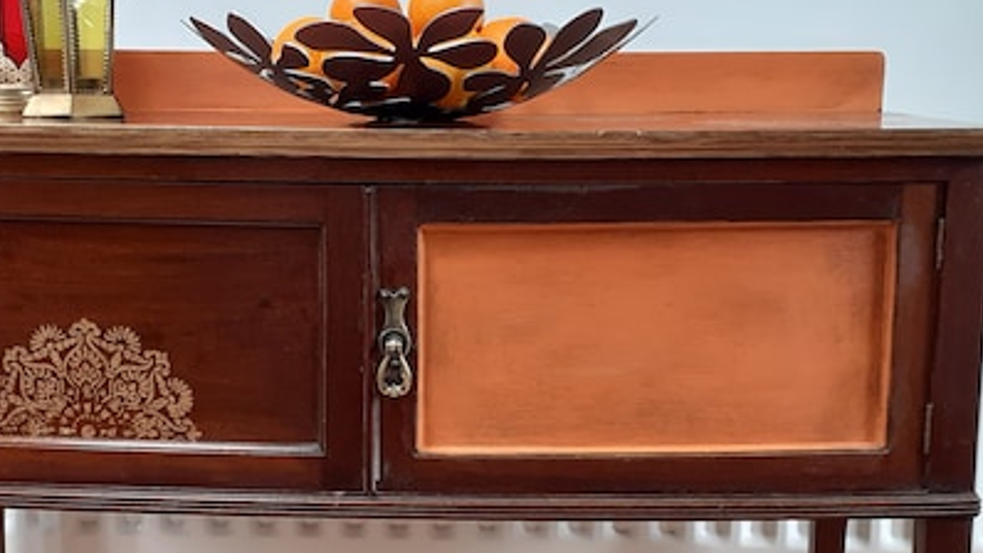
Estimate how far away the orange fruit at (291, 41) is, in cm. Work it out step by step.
Endpoints: (314, 16), (314, 75)
Physical size ≈ 4.4 cm
Apparent size = 75 - 16 = 59 px
Focal length ≈ 1490 px
Distance = focal length · physical size / apparent size = 1490 · 4.4 / 59 = 111.1 cm
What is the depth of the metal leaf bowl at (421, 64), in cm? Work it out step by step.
Endpoints: (189, 22), (644, 28)
Physical size ≈ 33.4 cm
Apparent size = √((644 - 189)² + (28 - 22)²) = 455 px
Distance = focal length · physical size / apparent size = 1490 · 33.4 / 455 = 109.4 cm
